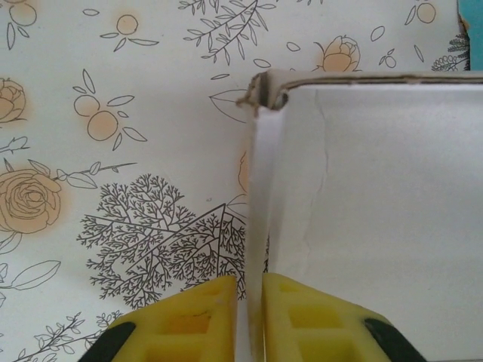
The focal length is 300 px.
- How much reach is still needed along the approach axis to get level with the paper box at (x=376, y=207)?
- 0.031 m
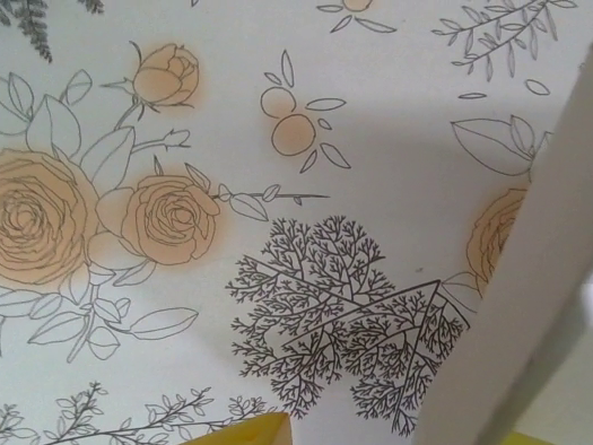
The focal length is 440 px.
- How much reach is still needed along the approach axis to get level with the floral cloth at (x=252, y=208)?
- 0.053 m
